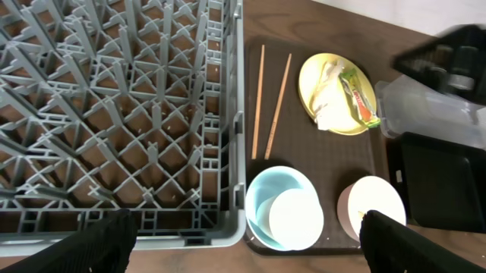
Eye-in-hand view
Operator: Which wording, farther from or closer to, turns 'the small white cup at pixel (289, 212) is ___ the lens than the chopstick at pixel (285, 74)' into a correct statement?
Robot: closer to
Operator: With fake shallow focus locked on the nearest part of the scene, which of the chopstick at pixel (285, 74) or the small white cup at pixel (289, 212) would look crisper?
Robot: the small white cup
